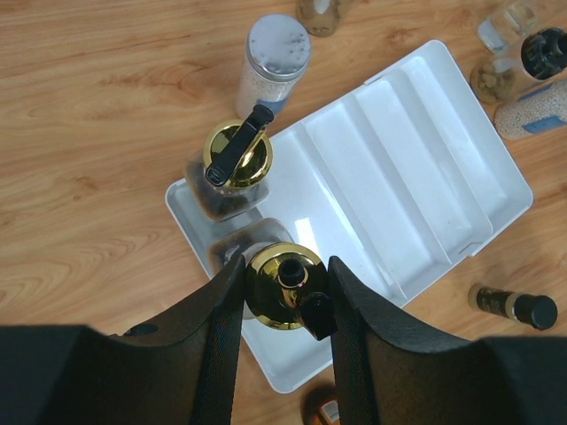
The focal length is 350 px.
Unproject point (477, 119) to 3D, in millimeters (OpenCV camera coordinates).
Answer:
(266, -136, 485)

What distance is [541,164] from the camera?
0.544 meters

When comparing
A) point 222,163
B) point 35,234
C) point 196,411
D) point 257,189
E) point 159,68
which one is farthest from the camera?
point 159,68

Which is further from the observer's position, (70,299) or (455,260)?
(455,260)

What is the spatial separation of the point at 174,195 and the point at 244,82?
0.482ft

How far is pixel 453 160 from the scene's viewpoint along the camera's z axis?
47.6 centimetres

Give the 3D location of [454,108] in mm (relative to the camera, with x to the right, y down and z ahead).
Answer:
(243, -158, 506)

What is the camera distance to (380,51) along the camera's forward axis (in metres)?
0.489

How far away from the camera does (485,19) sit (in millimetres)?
534

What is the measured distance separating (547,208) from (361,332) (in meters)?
0.613

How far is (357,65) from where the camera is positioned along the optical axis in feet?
1.573

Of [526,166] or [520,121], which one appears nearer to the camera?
[520,121]

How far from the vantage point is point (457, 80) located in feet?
1.555

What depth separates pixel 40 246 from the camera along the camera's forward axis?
1.243 ft

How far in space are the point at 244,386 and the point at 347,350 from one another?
0.382m

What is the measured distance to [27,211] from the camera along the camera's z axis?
0.378 meters

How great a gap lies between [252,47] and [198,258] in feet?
0.736
